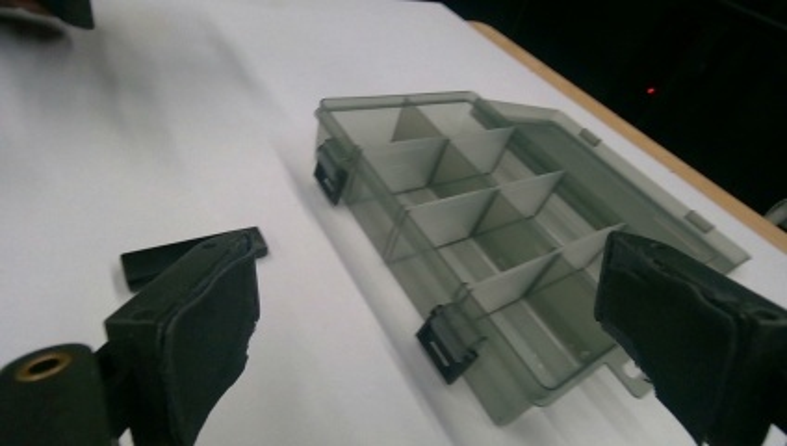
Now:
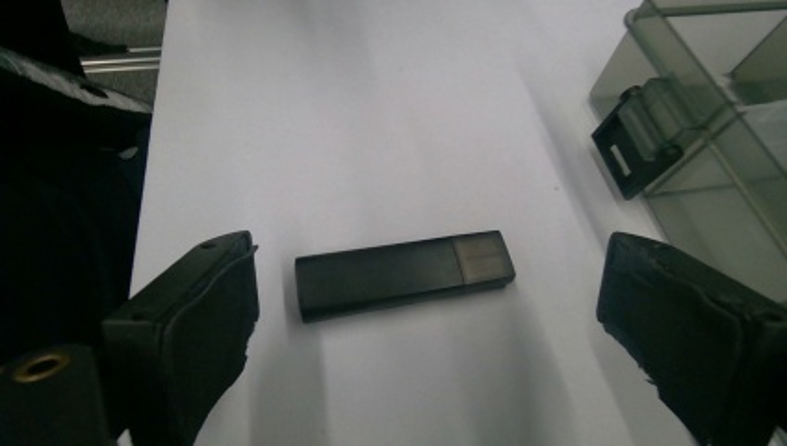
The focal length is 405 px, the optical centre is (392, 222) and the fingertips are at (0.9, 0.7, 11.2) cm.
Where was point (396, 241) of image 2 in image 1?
[192, 240]
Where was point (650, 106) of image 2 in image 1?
[328, 154]
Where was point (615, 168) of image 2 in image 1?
[326, 189]
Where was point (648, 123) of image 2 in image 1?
[329, 161]
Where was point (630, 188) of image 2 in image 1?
[333, 198]
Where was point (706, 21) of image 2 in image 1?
[356, 114]
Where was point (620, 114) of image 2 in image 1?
[320, 160]
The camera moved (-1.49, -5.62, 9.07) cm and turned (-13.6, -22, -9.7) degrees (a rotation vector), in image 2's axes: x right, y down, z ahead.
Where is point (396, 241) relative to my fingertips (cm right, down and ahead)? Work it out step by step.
In image 1: (192, 240)
Lens distortion: small
Without the rotation = (192, 240) rotated by (13.6, 22, 9.7) degrees = (367, 126)
Shift in y = 126 − 241 = -115 px
Pixels from centre = 126 − 222 = -96 px
Depth = (focal length × move down − pixels from centre × move ahead) ÷ shift = (405 × (-5.62) − (-96) × 9.07) ÷ (-115) = (-2276.1 − (-870.72)) ÷ (-115) = -1405.38 ÷ (-115) = 12.2 cm
Right of the camera = (x − centre x) × depth ÷ focal length = (396 − 392) × 12.2 ÷ 405 = 0.1 cm
Down from the camera = (y − centre y) × depth ÷ focal length = (241 − 222) × 12.2 ÷ 405 = 0.6 cm
Offset = (right, down, depth) − fingertips = (0.1, 0.6, 12.2) − (0.9, 0.7, 11.2) = (-0.8, -0.1, 1.0) cm
Would the fingertips close on that exact spot? maybe
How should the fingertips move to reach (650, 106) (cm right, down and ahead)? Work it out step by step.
In image 1: (328, 154)
Lens distortion: small
Without the rotation = (328, 154) rotated by (13.6, 22, 9.7) degrees = (509, 49)
Shift in x = 509 − 650 = -141 px
Pixels from centre = 509 − 392 = 117 px
Depth = (focal length × move right − pixels from centre × move ahead) ÷ shift = (405 × (-1.49) − 117 × 9.07) ÷ (-141) = (-603.45 − 1061.19) ÷ (-141) = -1664.64 ÷ (-141) = 11.8 cm
Right of the camera = (x − centre x) × depth ÷ focal length = (650 − 392) × 11.8 ÷ 405 = 7.5 cm
Down from the camera = (y − centre y) × depth ÷ focal length = (106 − 222) × 11.8 ÷ 405 = -3.4 cm
Offset = (right, down, depth) − fingertips = (7.5, -3.4, 11.8) − (0.9, 0.7, 11.2) = (6.6, -4.1, 0.6) cm
Would the fingertips close on that exact spot? no
